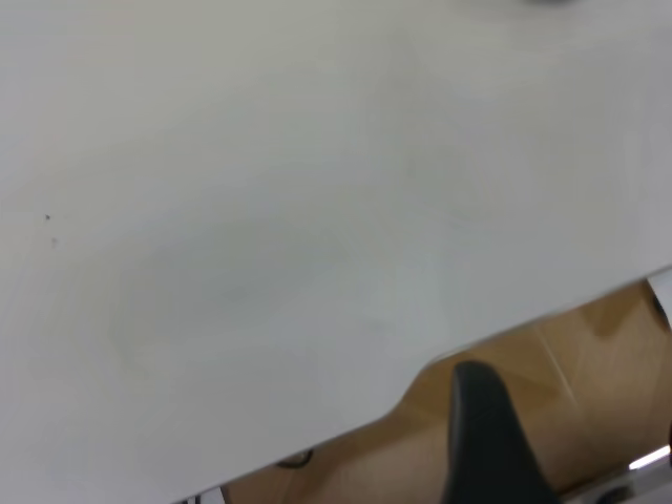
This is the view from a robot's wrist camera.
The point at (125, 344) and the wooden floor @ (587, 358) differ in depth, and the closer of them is the point at (125, 344).
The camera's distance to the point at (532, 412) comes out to 1.418 m.
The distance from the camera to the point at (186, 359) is 0.468 m.
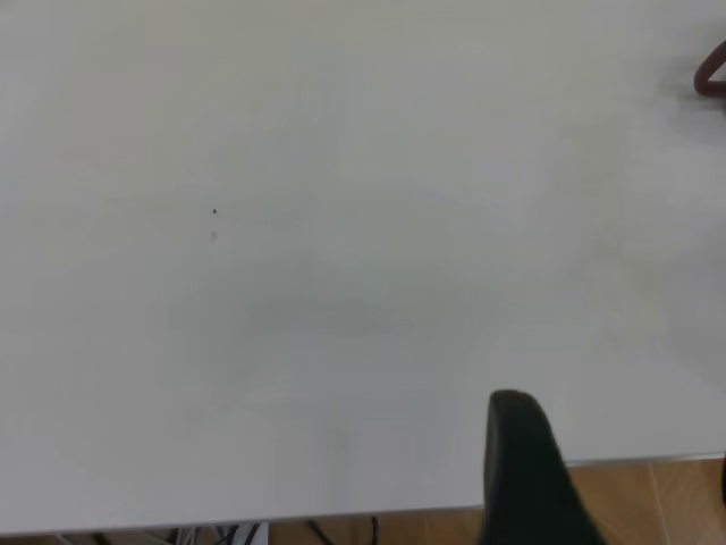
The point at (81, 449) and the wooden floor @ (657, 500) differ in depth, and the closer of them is the point at (81, 449).
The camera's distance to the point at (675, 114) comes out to 0.578 m.
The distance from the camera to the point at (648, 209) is 0.541 m.
